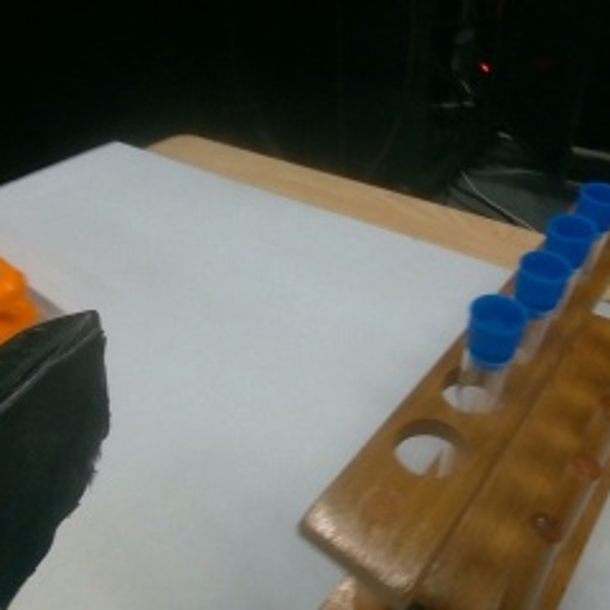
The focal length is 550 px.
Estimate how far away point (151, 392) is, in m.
0.317
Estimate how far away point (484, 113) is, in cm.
193.1
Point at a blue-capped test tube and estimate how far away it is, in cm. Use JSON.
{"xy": [496, 311], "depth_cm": 16.3}
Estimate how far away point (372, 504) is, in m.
0.157
